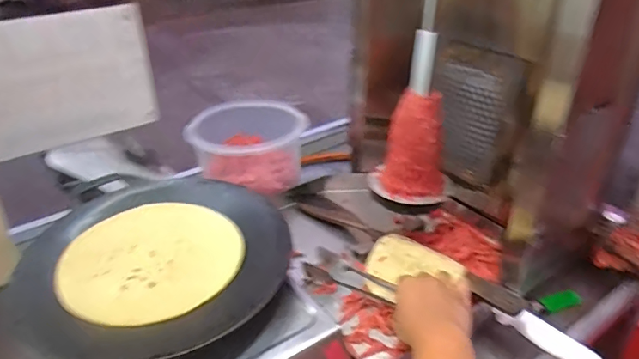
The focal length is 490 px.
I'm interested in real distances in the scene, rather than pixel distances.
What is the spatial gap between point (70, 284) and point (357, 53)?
23.38 inches

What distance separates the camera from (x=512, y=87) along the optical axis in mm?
724

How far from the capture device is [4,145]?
32.22 inches

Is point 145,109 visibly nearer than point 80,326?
No

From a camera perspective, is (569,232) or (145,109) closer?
(569,232)

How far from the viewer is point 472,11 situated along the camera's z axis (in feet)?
2.372

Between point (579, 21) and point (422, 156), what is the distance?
0.882 ft

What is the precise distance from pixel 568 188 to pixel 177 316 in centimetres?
60.0

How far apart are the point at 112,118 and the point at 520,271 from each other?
733mm

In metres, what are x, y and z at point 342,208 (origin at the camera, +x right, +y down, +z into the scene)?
(0.043, 0.054, 0.931)

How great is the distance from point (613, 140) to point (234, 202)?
0.573m

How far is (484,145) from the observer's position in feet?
2.573

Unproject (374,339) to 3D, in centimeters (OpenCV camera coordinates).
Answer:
(7.4, 21.6, 66.3)

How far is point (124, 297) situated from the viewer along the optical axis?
57.9 cm

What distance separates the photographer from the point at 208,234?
2.228 ft

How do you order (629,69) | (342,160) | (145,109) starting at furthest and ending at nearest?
(342,160), (145,109), (629,69)

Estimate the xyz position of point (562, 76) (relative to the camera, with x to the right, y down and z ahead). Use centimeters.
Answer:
(28.9, -12.2, 58.2)

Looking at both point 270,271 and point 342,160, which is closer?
point 270,271

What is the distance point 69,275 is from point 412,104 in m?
0.501

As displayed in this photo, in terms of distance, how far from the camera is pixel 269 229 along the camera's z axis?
653mm

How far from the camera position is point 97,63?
0.825m

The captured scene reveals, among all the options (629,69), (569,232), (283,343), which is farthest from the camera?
(569,232)

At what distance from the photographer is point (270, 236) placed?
641 millimetres
